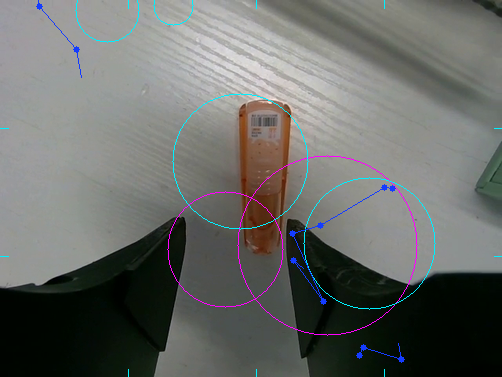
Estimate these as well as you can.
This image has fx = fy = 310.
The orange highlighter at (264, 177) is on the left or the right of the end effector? right
